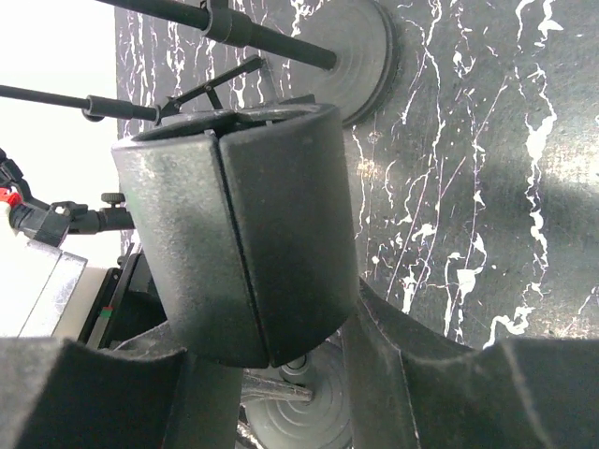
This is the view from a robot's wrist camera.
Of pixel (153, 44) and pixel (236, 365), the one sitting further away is pixel (153, 44).
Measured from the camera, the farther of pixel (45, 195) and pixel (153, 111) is pixel (45, 195).
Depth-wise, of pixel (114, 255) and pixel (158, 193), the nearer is pixel (158, 193).
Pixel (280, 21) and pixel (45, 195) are 56.8 centimetres apart.
